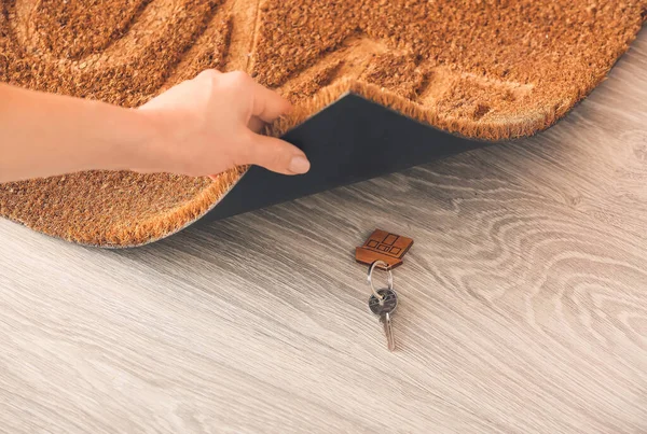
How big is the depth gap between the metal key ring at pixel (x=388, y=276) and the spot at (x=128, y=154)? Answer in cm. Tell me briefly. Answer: by 11.8 cm
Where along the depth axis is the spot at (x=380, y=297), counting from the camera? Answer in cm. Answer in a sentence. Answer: The spot at (x=380, y=297) sits about 81.4 cm away.
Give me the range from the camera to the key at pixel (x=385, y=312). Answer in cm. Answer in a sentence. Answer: The camera is 81.1 cm from the key at pixel (x=385, y=312).
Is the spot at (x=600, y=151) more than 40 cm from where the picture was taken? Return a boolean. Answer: True
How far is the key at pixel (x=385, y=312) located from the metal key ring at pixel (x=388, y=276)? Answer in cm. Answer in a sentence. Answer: I get 3.5 cm.
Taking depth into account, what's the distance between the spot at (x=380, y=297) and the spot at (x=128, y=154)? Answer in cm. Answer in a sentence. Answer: I get 23.6 cm.
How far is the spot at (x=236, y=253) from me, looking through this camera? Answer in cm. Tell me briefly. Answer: Looks like 86.0 cm.
